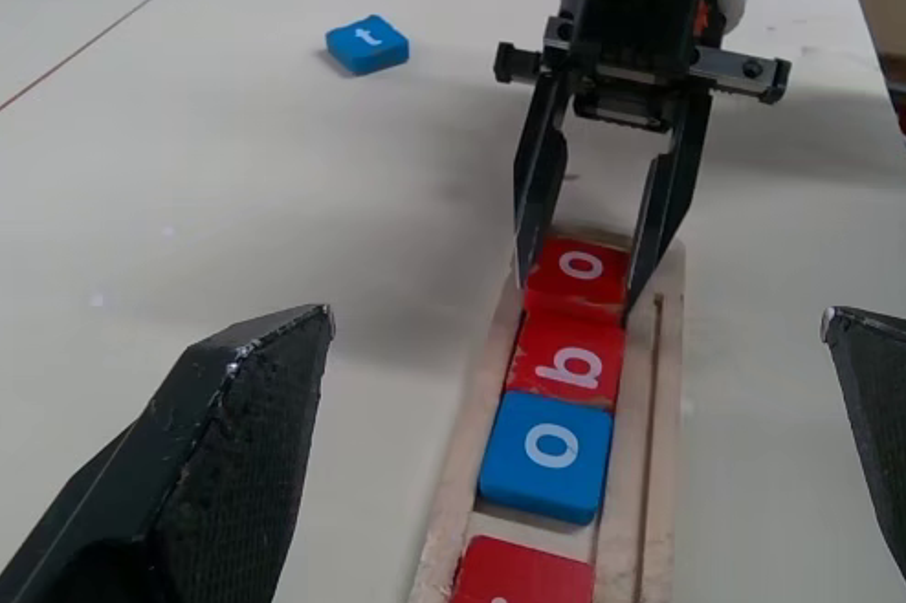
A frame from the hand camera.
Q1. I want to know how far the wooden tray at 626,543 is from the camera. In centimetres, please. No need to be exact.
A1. 18

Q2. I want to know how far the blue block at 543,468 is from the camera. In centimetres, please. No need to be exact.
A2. 19

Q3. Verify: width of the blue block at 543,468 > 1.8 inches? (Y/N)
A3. N

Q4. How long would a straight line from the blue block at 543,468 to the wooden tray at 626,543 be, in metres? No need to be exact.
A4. 0.03

